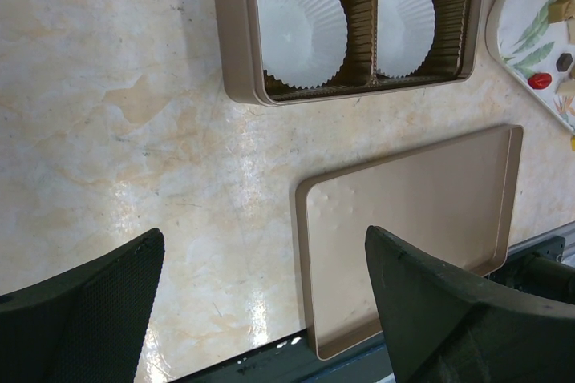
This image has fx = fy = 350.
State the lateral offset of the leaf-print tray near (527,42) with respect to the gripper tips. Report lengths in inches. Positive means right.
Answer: +11.9
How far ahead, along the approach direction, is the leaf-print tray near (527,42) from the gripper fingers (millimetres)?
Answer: 304
